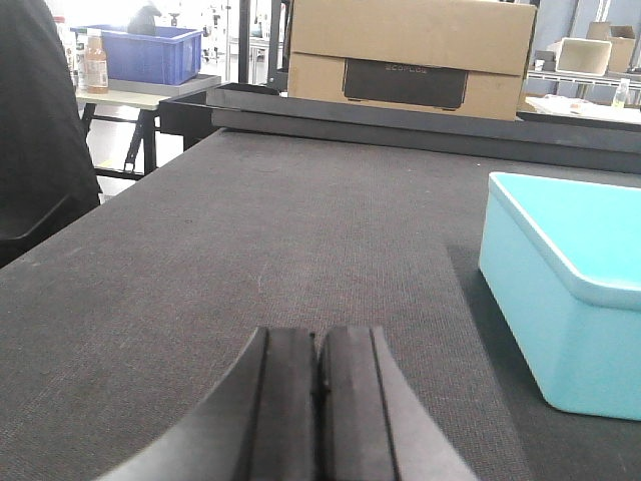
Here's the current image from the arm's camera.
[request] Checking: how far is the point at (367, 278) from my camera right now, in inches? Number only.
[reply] 18.4
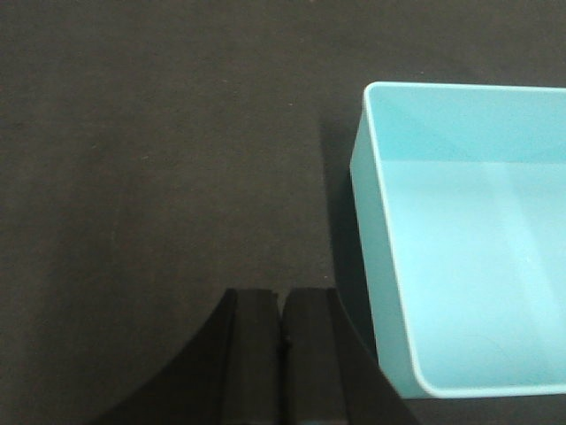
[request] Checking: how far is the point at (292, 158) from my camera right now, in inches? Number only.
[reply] 17.1
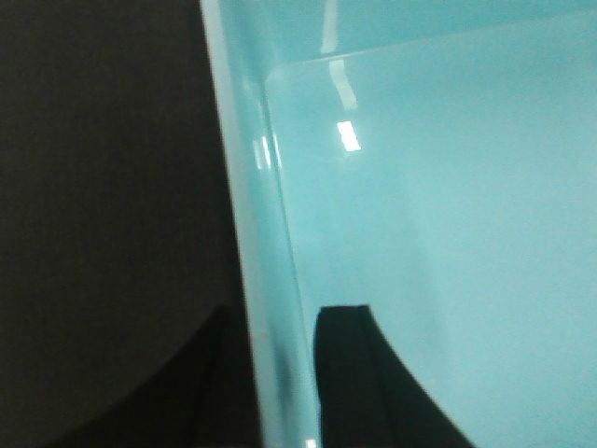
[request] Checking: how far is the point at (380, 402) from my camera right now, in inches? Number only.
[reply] 2.9
